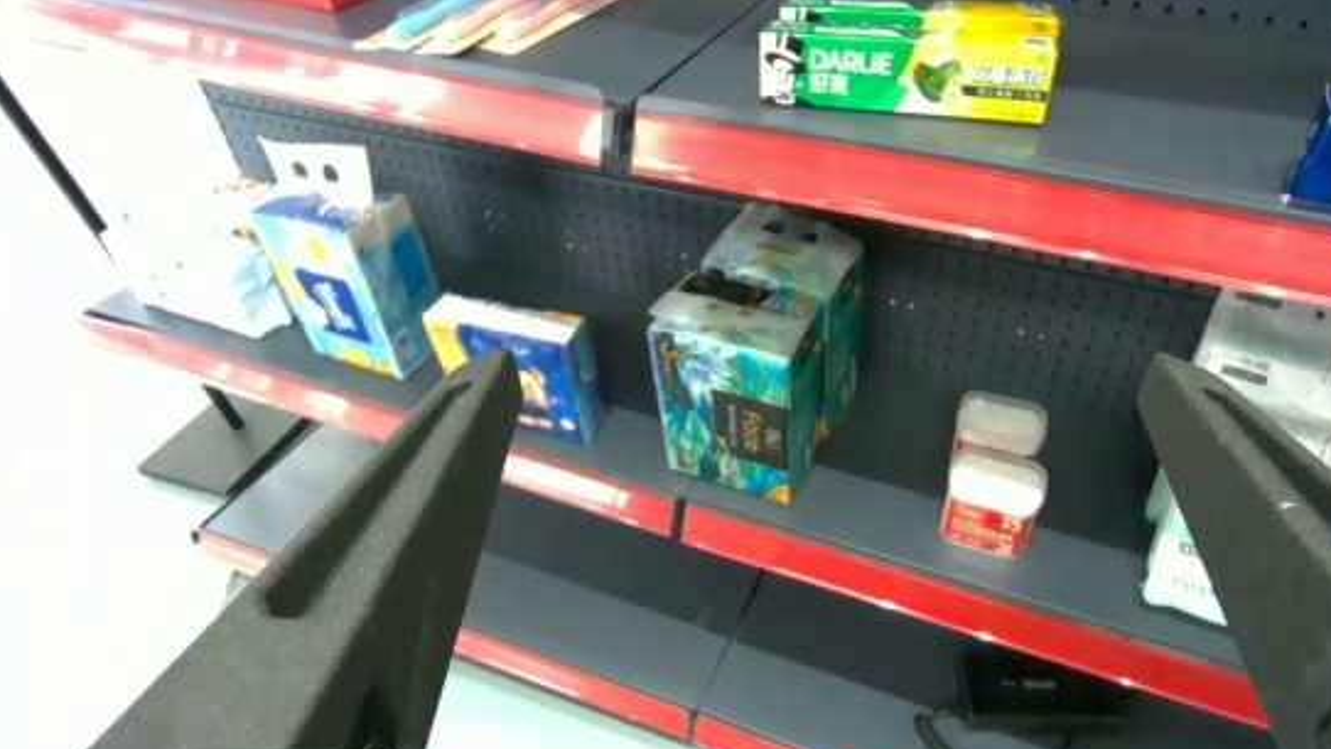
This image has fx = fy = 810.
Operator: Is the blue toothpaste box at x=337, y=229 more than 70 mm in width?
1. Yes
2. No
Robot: 1
